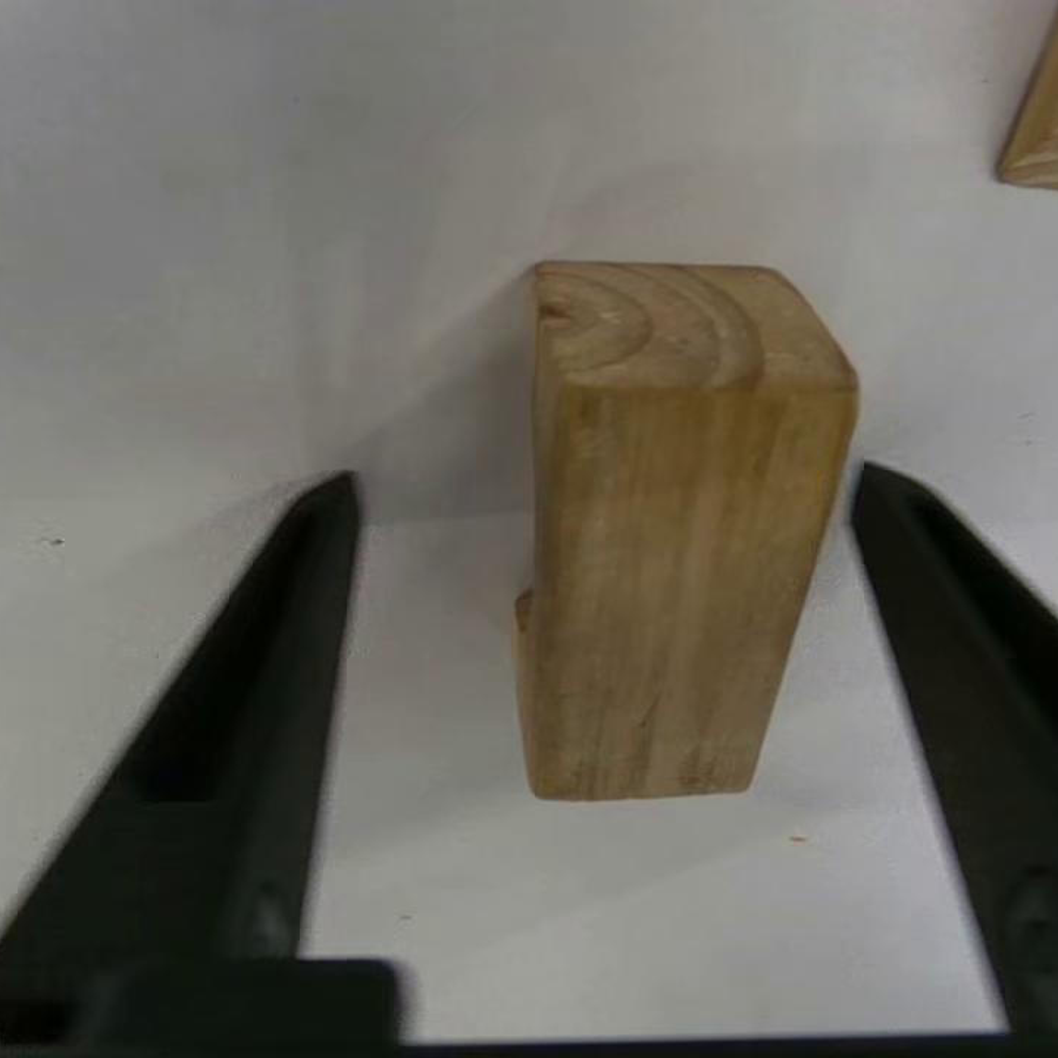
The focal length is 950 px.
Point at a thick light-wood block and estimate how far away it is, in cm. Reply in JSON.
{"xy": [694, 376], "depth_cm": 8.8}
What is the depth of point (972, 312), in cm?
11.6
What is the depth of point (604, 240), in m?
0.106
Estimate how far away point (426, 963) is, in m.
0.197
